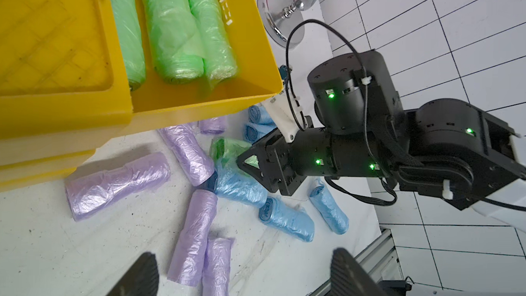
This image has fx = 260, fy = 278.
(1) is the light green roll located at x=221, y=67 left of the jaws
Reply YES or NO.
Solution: YES.
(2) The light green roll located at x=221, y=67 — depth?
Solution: 0.234 m.
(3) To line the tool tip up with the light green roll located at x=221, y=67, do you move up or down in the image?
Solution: Up.
